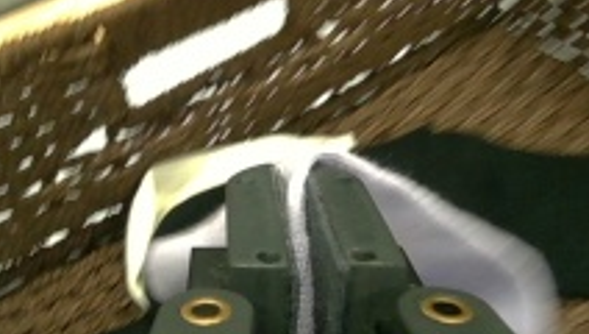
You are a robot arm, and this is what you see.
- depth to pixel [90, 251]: 0.264m
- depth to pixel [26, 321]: 0.241m
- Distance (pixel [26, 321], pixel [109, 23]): 0.129m
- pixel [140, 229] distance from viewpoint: 0.245m
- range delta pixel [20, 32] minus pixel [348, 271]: 0.114m
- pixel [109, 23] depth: 0.205m
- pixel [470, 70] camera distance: 0.337m
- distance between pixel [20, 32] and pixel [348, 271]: 0.161m
